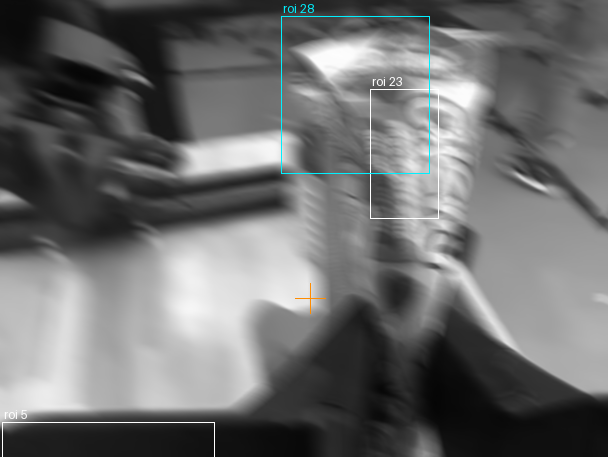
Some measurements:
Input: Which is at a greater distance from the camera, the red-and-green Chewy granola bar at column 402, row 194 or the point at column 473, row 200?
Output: the point at column 473, row 200
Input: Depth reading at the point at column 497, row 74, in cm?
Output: 299.1 cm
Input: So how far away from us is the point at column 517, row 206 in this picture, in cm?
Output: 199.1 cm
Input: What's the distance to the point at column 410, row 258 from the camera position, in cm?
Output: 8.5 cm
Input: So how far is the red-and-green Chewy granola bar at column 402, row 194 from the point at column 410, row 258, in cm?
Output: 1.2 cm
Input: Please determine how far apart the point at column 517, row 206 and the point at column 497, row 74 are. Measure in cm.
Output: 142.6 cm
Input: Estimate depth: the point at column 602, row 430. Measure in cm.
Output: 3.5 cm
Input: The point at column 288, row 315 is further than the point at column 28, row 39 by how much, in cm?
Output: 12.7 cm
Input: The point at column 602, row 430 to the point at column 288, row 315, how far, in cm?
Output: 46.7 cm
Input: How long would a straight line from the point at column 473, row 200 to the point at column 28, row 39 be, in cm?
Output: 192.7 cm
